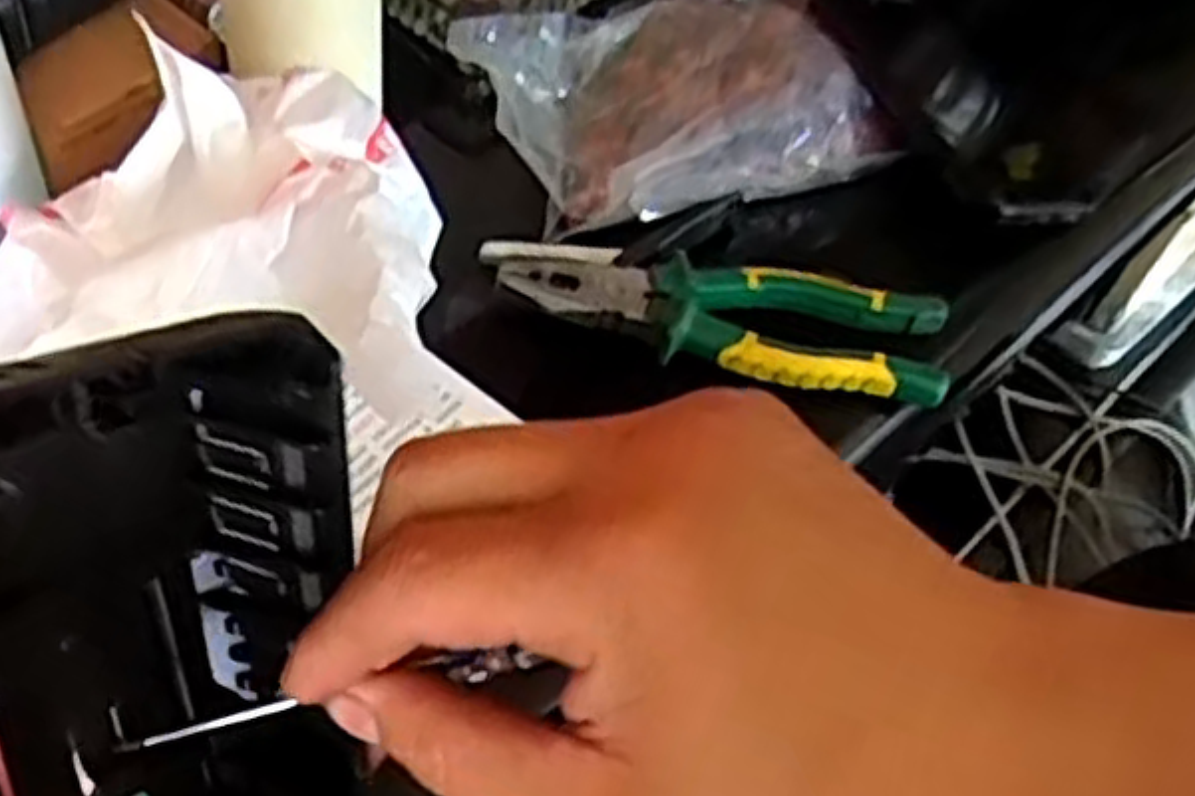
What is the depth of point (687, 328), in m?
0.54
